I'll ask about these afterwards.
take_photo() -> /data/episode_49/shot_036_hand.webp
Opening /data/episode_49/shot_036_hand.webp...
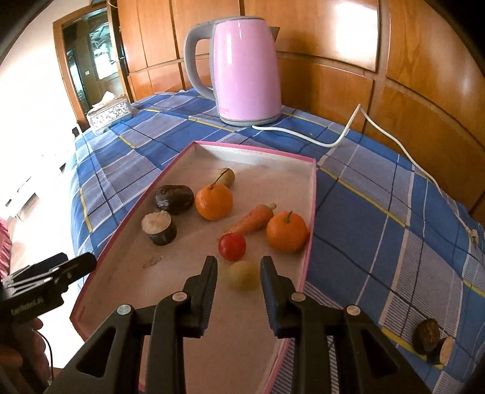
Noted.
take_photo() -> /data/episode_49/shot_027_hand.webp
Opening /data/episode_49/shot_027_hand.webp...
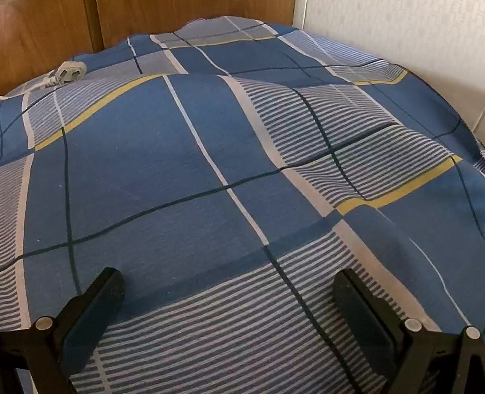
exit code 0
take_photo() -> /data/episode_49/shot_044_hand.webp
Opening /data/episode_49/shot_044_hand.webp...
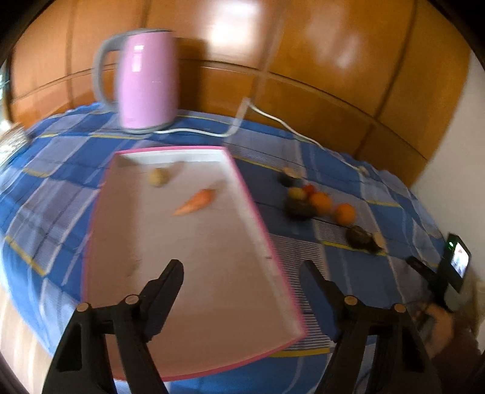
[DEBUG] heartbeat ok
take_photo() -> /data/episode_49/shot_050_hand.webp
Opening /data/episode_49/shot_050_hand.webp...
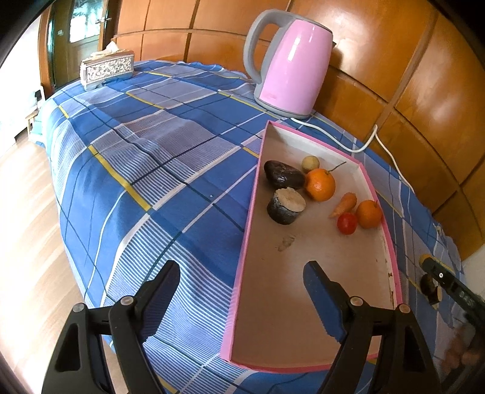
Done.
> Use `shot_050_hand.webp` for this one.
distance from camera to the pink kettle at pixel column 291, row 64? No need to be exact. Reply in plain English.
279 mm from the camera.
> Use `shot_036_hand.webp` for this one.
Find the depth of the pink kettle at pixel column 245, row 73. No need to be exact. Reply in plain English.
Roughly 282 mm.
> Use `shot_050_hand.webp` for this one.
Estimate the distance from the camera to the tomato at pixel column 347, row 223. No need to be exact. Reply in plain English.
191 mm, roughly.
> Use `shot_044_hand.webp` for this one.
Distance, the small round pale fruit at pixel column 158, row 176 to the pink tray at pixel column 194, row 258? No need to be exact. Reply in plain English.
Somewhere around 127 mm.
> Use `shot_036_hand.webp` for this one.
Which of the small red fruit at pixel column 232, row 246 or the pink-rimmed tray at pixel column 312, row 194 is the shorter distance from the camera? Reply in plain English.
the small red fruit
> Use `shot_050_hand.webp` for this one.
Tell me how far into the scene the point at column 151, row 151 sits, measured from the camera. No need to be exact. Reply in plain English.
Looks like 203 mm.
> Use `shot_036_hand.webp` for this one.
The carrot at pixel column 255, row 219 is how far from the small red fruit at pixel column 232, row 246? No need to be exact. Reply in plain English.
Around 40 mm, point to point.
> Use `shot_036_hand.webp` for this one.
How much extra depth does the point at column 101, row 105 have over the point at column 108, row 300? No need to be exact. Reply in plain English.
About 314 mm further away.
